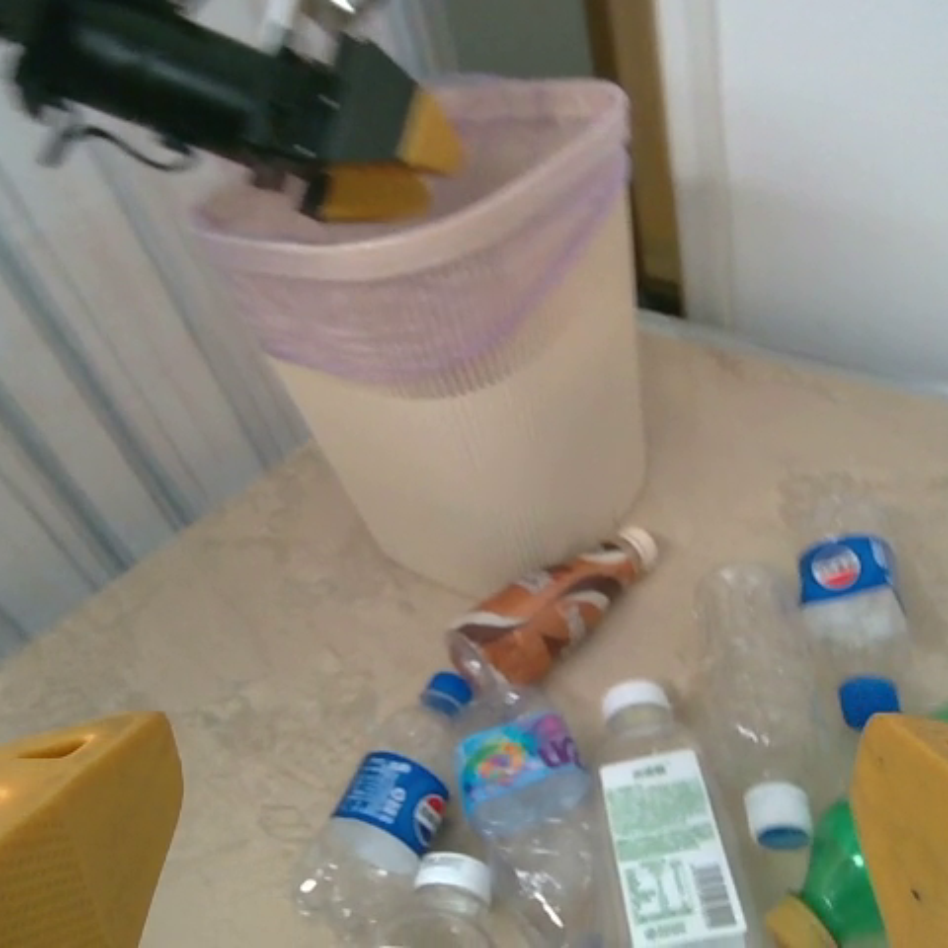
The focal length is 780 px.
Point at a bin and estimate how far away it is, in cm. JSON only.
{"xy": [476, 455], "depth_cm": 48.1}
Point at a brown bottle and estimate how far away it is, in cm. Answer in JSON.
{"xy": [544, 603], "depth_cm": 50.4}
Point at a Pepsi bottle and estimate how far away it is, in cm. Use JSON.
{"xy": [378, 818], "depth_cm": 41.4}
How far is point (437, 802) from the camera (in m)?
0.436
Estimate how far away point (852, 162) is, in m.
0.681
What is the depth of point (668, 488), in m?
0.639
